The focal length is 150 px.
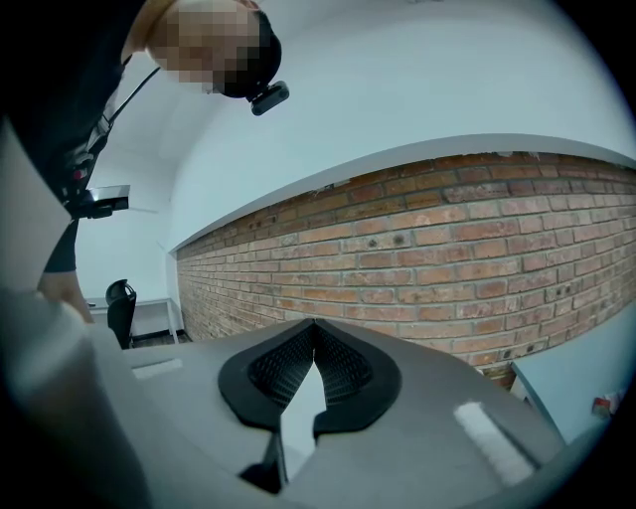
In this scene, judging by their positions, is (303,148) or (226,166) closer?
(303,148)

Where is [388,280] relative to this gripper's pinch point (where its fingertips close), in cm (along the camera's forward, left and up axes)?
(33.2, -22.3, -3.7)

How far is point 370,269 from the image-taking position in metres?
0.47

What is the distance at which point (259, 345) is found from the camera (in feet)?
0.23

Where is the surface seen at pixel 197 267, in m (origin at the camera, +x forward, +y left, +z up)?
(1.253, 1.218, -0.158)

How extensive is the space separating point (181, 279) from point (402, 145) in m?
2.66

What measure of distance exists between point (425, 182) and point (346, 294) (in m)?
0.45

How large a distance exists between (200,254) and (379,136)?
1.58 metres

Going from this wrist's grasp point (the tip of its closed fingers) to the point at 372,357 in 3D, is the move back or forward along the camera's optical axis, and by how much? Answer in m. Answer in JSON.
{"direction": "back", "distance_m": 0.044}

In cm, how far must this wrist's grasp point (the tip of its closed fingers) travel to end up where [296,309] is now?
55.2

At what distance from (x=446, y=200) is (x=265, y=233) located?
2.422ft

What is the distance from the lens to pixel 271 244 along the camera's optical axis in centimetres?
69.1

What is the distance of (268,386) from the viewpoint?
0.209ft

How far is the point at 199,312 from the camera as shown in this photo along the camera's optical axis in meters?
1.28

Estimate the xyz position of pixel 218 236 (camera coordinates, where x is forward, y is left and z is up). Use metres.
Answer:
(0.990, 0.751, 0.120)

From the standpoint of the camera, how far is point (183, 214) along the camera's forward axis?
1.17 m

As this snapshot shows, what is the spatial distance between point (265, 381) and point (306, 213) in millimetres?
577

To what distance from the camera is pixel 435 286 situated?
0.37 m

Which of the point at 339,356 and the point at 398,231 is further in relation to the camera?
the point at 398,231

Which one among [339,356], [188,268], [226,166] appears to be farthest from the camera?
[188,268]

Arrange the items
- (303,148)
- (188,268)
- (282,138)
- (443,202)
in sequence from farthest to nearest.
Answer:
(188,268) → (282,138) → (303,148) → (443,202)

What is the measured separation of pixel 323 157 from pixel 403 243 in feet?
1.14

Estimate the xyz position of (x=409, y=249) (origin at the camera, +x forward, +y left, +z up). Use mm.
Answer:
(407, -273, 9)

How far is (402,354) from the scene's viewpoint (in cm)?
6.2

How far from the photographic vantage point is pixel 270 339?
0.08 m

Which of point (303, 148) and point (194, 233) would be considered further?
point (194, 233)

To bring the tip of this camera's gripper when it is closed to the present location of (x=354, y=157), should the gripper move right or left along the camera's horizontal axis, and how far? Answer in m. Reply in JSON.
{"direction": "right", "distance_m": 0.100}
